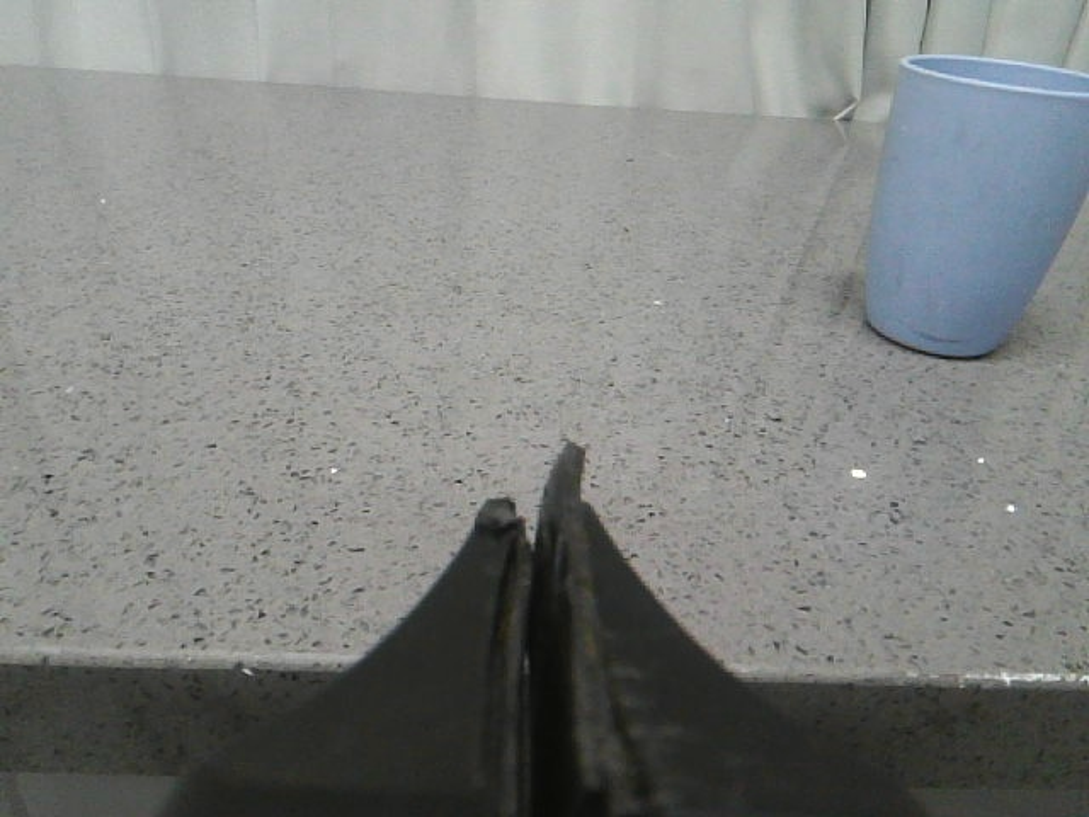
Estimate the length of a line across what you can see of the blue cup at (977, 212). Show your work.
Real span ≈ 12.2 cm
Edge pixels: (952, 357), (1004, 62)
Span in the image = √((1004 − 952)² + (357 − 62)²) = 300 px
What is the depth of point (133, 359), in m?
0.297
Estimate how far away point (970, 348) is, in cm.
33.7
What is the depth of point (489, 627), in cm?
8.2
